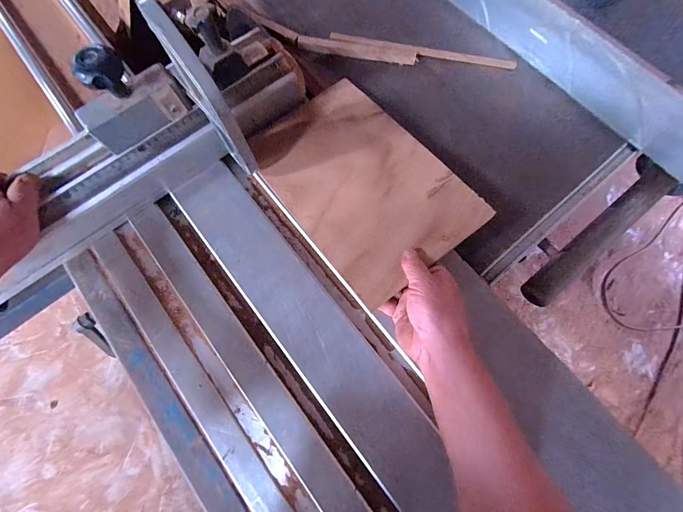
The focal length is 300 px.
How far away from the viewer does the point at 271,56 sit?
403mm

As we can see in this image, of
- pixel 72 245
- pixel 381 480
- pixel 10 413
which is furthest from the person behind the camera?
pixel 10 413

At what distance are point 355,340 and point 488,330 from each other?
0.162 metres

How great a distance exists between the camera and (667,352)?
3.785 ft

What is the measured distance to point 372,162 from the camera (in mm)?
402

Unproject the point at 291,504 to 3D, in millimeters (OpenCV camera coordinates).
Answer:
(-53, 267, 325)

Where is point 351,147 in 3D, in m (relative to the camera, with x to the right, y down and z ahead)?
(0.013, -0.148, 0.414)

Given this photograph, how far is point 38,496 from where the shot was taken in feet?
3.337

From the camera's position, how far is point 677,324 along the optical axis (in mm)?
1169

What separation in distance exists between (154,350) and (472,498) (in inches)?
14.49

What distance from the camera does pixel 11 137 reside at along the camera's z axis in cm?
90.5

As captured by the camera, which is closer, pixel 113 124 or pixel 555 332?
pixel 113 124

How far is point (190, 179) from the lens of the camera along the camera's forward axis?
435 millimetres

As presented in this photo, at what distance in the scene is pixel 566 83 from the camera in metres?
0.450

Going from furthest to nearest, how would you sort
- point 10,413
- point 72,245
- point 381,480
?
point 10,413 > point 72,245 > point 381,480

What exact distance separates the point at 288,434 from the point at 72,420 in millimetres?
1238

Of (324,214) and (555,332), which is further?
(555,332)

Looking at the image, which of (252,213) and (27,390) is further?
(27,390)

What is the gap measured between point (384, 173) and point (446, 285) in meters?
0.169

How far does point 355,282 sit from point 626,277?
143.0 centimetres

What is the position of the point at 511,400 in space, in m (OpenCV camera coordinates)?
(0.195, 0.166, 0.349)

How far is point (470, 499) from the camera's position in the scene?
26.2cm

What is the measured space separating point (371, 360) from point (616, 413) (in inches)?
51.82
